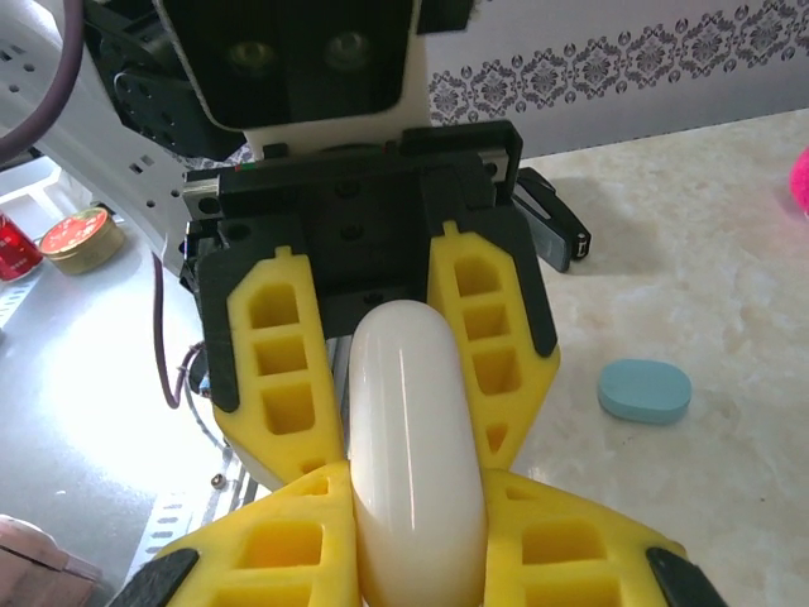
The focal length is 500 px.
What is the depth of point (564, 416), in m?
0.37
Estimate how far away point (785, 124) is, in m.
0.54
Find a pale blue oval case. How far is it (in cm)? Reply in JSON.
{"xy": [646, 390], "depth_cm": 34.0}
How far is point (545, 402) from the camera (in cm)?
37.9
